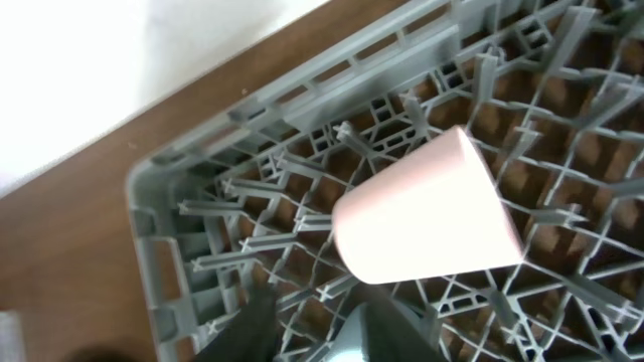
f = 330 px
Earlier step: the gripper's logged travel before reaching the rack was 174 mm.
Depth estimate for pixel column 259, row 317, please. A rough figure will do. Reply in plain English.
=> Pixel column 259, row 317 sits about 71 mm away.
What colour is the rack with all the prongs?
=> Grey.
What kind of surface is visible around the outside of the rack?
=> It looks like a brown, wood-like surface.
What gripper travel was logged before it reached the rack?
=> 174 mm.
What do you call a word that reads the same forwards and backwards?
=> A palindrome.
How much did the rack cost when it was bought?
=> I can't tell its price from the photo.
